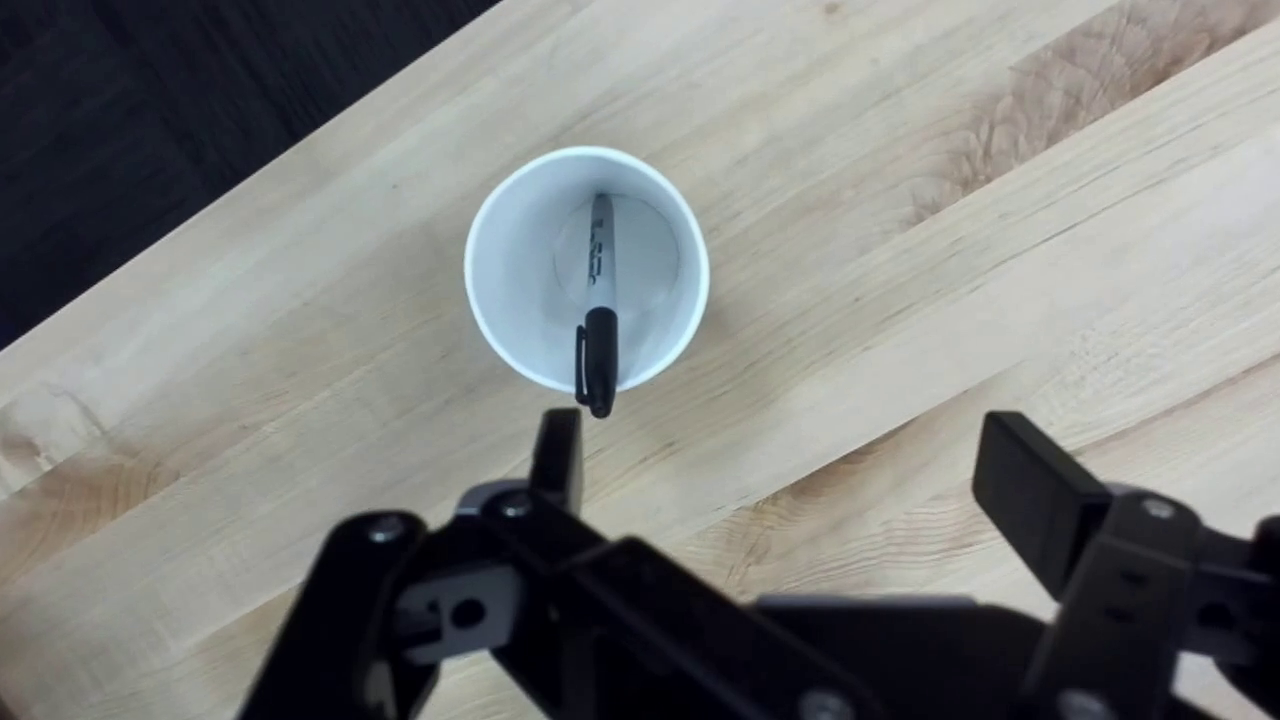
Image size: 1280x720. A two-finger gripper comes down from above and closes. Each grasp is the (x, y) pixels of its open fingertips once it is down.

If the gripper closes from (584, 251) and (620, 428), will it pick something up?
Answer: Yes

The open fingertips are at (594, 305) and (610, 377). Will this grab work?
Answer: No

